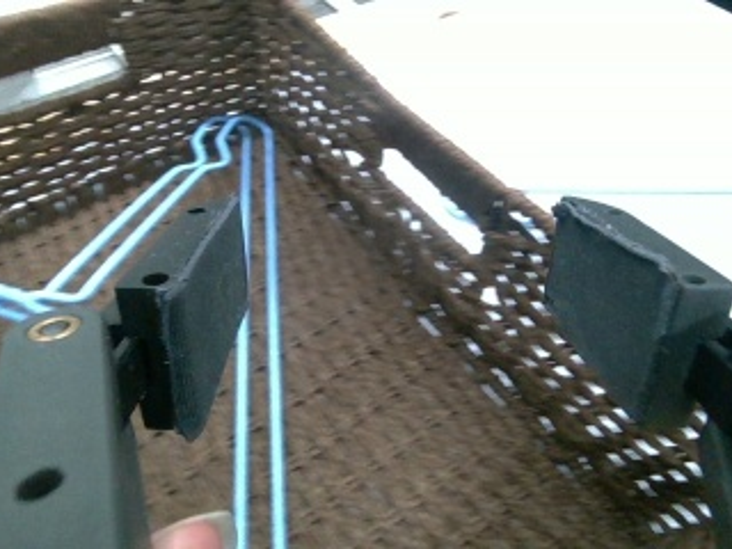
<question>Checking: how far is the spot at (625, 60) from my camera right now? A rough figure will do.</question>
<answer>about 19 in</answer>
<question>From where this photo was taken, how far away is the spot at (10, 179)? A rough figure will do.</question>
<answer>about 12 in</answer>
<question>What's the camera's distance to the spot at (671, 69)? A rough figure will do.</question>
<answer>about 19 in</answer>
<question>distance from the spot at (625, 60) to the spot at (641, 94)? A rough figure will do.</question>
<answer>about 2 in</answer>
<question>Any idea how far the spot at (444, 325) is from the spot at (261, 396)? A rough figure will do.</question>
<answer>about 4 in</answer>
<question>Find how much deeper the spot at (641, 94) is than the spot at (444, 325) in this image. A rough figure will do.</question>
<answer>about 6 in</answer>
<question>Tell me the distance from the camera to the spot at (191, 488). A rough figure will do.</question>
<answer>about 9 in</answer>
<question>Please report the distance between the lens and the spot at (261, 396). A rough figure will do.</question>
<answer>about 10 in</answer>
